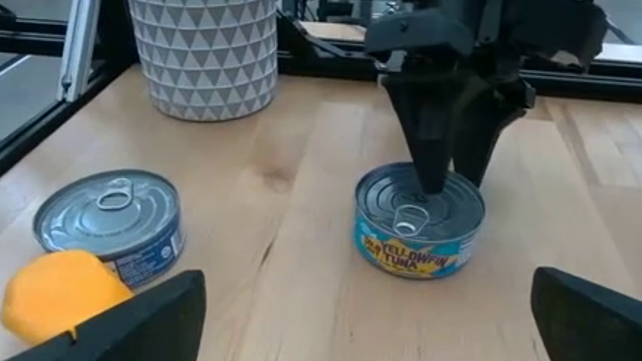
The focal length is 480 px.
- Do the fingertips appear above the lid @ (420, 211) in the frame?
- No.
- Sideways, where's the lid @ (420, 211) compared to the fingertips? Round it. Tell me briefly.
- The lateral move that lines the hand up with the lid @ (420, 211) is 2 in right.
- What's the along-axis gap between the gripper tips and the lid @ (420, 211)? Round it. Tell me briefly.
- The gripper's remaining advance to be level with the lid @ (420, 211) is 7 in.
